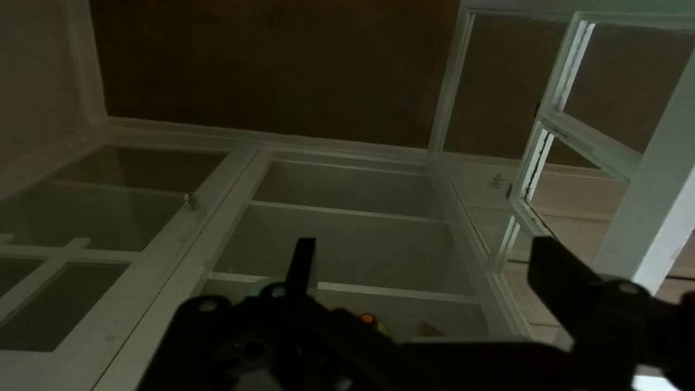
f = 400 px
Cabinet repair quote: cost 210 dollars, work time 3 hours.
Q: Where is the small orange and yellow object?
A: inside the white cabinet
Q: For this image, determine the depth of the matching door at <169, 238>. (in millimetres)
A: 706 millimeters.
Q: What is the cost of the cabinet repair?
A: 210 dollars
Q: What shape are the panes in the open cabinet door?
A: rectangular
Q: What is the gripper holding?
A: nothing visible
